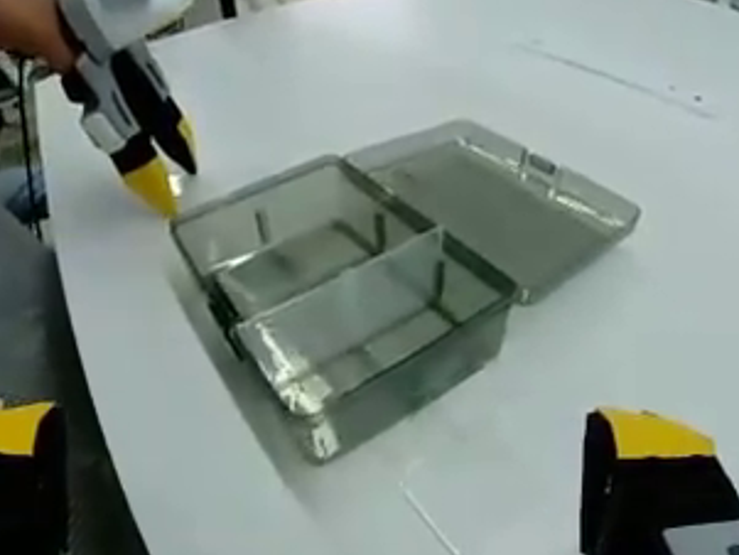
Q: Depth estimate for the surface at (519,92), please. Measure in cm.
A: Roughly 48.3 centimetres.
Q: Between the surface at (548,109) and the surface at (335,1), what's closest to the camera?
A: Closer: the surface at (548,109)
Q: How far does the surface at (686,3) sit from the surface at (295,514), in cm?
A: Close to 107.0 centimetres.
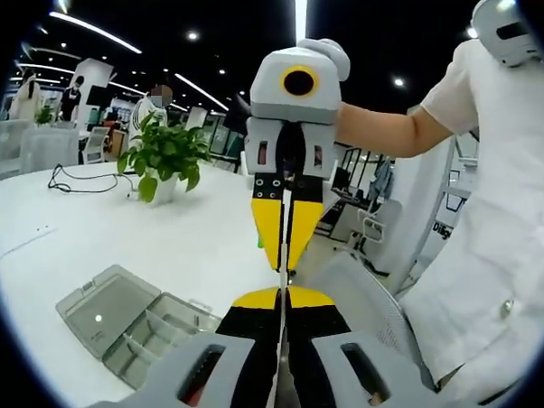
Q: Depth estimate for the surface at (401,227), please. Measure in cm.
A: Roughly 180.0 centimetres.
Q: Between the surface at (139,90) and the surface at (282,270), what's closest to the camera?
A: Closer: the surface at (282,270)
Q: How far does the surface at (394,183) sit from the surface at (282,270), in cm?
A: Close to 275.4 centimetres.
